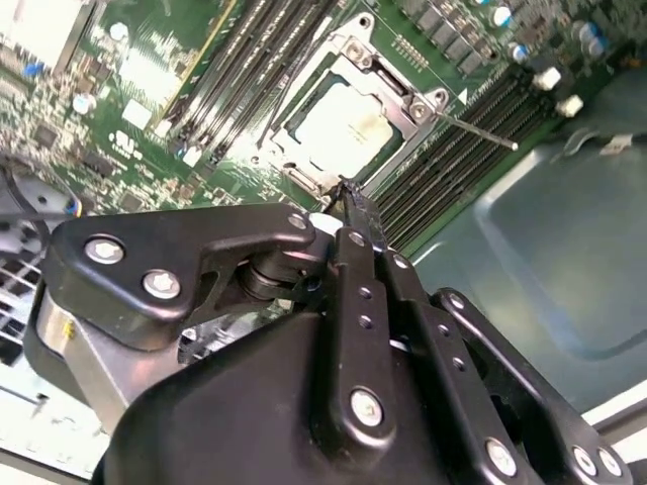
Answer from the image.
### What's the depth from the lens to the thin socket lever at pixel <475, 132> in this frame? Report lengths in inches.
8.8 inches

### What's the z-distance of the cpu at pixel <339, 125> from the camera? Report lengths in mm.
220 millimetres

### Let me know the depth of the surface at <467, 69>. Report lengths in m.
0.205 metres

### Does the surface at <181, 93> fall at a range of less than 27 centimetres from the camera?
Yes

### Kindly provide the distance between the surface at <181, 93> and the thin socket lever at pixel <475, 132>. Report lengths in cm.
15.7 centimetres

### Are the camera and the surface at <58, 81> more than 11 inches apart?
No

